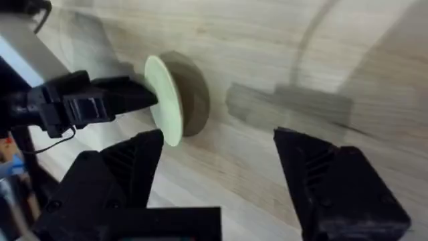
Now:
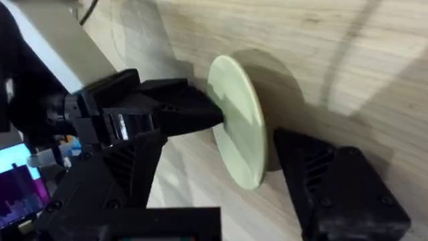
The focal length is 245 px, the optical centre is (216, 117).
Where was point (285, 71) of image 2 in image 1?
[192, 63]
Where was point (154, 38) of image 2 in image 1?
[99, 47]
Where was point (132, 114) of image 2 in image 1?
[86, 99]
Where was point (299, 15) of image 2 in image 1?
[195, 27]
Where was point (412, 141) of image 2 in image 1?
[258, 97]
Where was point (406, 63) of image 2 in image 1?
[248, 53]
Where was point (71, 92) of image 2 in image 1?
[34, 87]
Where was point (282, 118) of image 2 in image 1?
[195, 96]
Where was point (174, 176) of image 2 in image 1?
hidden
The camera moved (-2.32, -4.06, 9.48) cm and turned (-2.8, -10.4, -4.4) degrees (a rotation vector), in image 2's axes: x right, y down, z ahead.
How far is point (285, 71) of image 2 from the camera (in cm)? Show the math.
Same point in image 1: (192, 63)
Lens distortion: small
Corrected for the turn = (192, 63) rotated by (2.8, 10.4, 4.4) degrees = (241, 50)
Disparity in x = 241 − 285 = -44 px
Pixels from centre = 241 − 216 = 25 px
Depth = (focal length × move right − pixels from centre × move ahead) / disparity = (245 × (-2.32) − 25 × 9.48) / (-44) = (-568.4 − 237) / (-44) = -805.4 / (-44) = 18.3 cm
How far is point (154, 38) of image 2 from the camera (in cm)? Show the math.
Same point in image 1: (99, 47)
Lens distortion: small
Corrected for the turn = (99, 47) rotated by (2.8, 10.4, 4.4) degrees = (154, 32)
Disparity in y = 32 − 38 = -6 px, too small to triangulate
Estimated depth ≈ 30.8 cm
